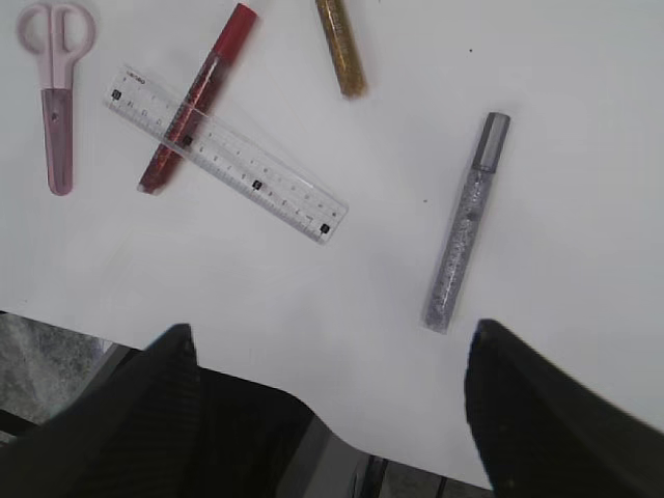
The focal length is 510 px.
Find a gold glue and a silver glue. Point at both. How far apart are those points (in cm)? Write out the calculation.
Gold glue: at (341, 47), depth ≈ 29.0 cm
Silver glue: at (467, 222), depth ≈ 28.8 cm
Offset across the image ≈ 12.2 cm
Depth offset = 29.0 − 28.8 = 0.2 cm
Straight-line distance = √(offset across the image² + depth offset²) = √(12.2² + 0.2²) = 12.2 cm
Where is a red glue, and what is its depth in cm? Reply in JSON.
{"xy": [198, 99], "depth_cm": 31.0}
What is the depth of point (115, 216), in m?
0.34
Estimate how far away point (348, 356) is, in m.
0.32
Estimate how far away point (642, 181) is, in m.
0.28
